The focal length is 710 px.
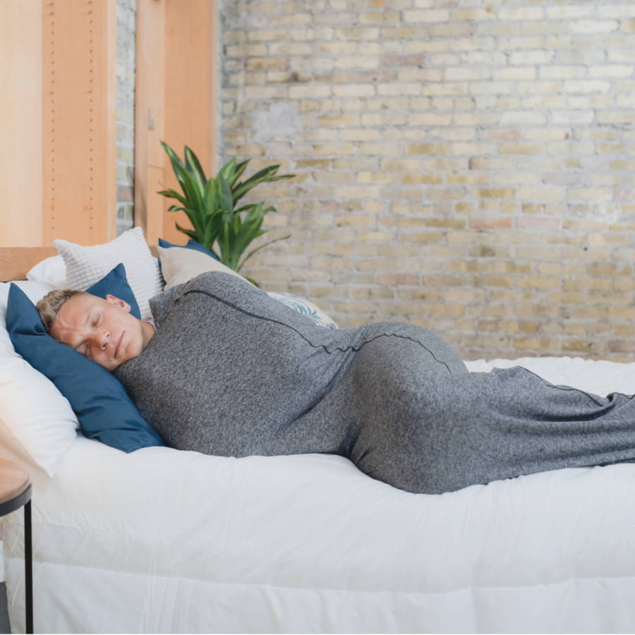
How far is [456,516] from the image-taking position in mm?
1388

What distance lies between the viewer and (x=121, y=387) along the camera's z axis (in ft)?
5.69

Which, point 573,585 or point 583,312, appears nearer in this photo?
point 573,585

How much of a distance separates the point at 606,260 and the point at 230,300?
2.97 m

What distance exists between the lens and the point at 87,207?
3000 millimetres

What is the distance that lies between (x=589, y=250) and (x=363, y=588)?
3.22 meters

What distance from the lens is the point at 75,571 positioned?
147 centimetres

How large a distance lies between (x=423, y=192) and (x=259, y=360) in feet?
8.95

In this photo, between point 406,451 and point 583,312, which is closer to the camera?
point 406,451

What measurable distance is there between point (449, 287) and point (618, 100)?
1.40 m

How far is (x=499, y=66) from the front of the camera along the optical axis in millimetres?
4066

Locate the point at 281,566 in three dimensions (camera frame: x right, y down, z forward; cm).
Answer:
(-7, 49, 140)

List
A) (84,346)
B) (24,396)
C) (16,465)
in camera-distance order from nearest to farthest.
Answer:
(16,465) → (24,396) → (84,346)

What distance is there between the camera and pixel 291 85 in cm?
427

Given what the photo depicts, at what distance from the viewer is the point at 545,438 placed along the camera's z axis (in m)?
1.53

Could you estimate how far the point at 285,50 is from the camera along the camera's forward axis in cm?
427

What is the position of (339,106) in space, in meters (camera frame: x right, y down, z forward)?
(0.13, -1.26, 4.23)

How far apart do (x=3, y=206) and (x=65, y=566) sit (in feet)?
5.73

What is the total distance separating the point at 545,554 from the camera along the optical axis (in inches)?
53.6

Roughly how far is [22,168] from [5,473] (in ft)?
6.40

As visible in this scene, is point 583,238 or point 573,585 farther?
point 583,238

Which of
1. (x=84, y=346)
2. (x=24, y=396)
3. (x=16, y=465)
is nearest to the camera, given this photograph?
(x=16, y=465)

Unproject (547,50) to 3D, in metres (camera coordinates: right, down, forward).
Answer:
(1.31, -1.51, 4.03)
